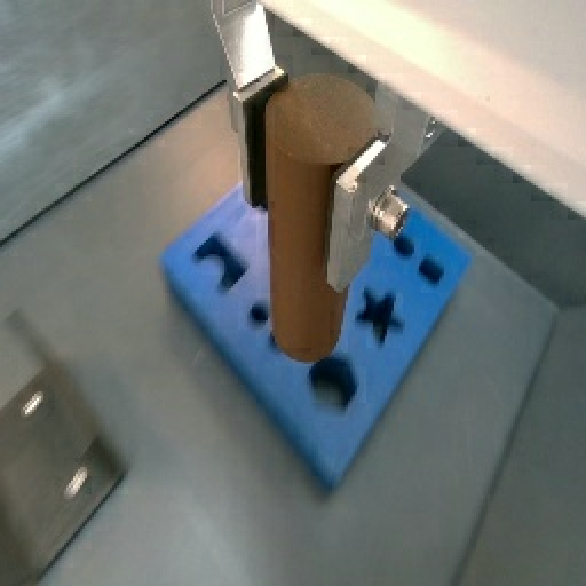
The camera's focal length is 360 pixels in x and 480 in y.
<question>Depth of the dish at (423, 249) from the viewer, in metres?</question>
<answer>Dish not found</answer>
<question>Quick one: depth of the board at (291, 387), in metres?</question>
<answer>0.302</answer>
